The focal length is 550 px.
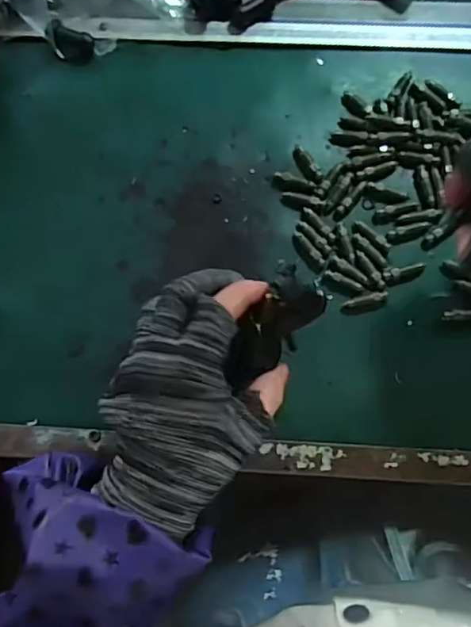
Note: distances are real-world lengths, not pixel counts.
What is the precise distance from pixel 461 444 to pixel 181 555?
0.609 ft

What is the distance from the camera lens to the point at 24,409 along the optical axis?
13.63 inches

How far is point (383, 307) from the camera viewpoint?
0.351m

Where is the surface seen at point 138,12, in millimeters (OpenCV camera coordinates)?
(-67, -208, 380)

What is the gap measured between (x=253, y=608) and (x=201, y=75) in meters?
0.356

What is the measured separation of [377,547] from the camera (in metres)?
0.357

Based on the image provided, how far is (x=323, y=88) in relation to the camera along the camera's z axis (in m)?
0.378

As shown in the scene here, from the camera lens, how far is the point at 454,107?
1.215 ft

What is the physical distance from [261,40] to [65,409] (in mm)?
287

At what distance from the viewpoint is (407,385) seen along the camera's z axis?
339 mm

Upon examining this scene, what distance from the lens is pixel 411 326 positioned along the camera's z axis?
0.346 metres

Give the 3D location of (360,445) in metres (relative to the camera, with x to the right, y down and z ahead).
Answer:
(0.077, 0.081, 0.334)

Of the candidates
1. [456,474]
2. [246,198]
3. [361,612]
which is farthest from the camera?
[246,198]

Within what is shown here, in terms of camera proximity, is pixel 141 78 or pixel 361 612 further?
pixel 141 78

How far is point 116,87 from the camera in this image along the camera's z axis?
0.384 m

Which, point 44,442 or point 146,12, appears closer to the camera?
point 44,442

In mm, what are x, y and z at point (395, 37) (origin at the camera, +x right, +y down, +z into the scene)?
(112, -193, 387)

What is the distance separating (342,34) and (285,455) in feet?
0.952

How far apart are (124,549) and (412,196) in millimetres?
274

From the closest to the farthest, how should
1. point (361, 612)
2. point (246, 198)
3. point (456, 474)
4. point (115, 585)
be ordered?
point (115, 585)
point (361, 612)
point (456, 474)
point (246, 198)

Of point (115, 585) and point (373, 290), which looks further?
point (373, 290)

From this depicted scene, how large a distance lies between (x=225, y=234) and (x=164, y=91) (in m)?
0.112

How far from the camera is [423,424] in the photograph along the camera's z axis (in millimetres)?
334
